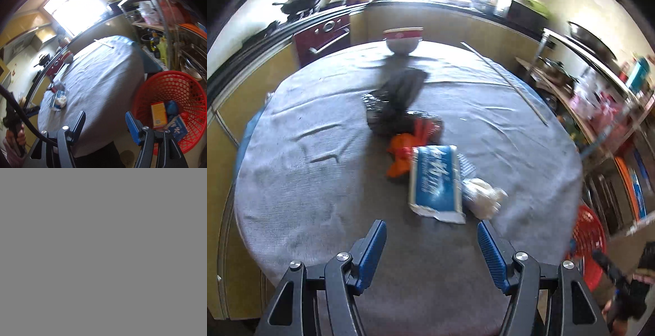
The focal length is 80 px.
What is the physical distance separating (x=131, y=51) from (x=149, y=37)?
85.2cm

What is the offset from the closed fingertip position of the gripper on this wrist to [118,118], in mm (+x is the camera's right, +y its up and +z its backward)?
(34, -31, -59)

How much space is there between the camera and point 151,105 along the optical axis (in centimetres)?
22.8

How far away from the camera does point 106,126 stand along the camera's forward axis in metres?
0.176

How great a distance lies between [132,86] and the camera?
206 millimetres

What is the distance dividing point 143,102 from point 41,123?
575 millimetres

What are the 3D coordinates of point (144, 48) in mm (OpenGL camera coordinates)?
(534, 568, -857)

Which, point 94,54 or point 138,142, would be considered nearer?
point 138,142

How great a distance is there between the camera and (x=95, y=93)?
226 millimetres

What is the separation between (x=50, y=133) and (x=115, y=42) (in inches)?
16.30

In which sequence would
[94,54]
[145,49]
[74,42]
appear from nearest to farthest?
[94,54] → [145,49] → [74,42]

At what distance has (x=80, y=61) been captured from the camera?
504 millimetres

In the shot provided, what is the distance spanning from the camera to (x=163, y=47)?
0.433m

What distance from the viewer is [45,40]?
3.636 feet

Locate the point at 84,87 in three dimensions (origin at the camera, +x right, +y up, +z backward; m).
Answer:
(-0.075, 0.012, -0.280)

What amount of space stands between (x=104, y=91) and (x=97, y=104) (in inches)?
1.50

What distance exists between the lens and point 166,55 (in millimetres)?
444

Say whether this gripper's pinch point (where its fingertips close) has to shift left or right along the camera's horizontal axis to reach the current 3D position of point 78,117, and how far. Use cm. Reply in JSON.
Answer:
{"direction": "left", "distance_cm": 3.6}

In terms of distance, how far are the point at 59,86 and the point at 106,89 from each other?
0.935 ft

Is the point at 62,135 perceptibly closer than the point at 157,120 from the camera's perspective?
Yes

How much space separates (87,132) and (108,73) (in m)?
0.176

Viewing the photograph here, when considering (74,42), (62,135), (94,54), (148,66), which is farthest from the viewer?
(74,42)

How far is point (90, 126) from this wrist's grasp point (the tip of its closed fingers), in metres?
0.071

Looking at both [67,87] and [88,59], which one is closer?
[67,87]

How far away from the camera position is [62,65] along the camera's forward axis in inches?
43.86

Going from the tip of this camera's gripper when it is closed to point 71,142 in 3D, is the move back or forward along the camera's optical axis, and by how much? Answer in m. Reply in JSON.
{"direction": "back", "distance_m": 0.069}

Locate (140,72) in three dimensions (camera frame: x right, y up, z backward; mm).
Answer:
(110, 58, -220)
